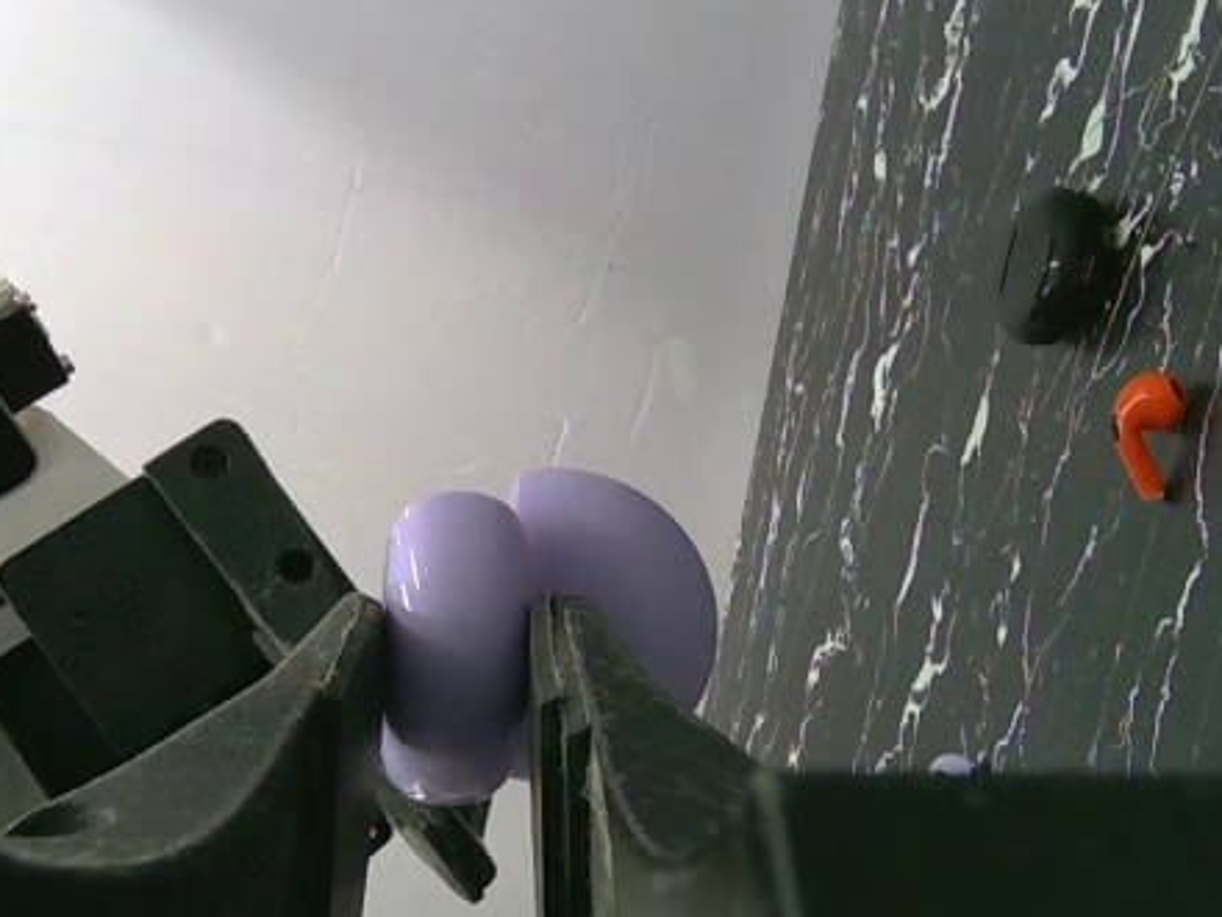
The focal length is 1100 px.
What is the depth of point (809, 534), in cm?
61.5
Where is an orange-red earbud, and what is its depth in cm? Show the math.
Position in the image: (1151, 401)
Endpoints: (1133, 475), (1159, 373)
Size in pixels = √((1159 − 1133)² + (475 − 373)²) = 105 px
Actual size ≈ 2.7 cm
Distance from the camera = focal length × actual size / size in pixels = 1100 × 2.7 / 105 = 28.3 cm
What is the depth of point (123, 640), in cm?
23.3
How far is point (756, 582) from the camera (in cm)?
72.0
